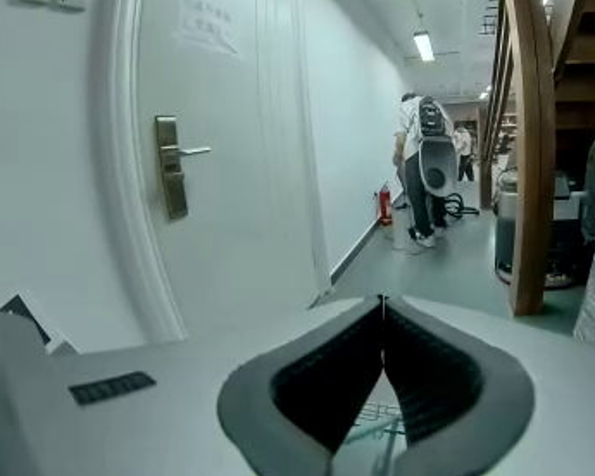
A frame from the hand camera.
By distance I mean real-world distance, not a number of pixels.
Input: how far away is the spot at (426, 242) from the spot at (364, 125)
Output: 1.49 m or so.
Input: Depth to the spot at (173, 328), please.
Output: About 1.08 m from the camera.
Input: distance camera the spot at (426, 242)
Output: 2.54 m.
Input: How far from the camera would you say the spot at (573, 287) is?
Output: Maybe 1.23 m.
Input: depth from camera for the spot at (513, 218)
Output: That's 1.39 m.
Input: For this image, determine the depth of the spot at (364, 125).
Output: The depth is 2.66 m.
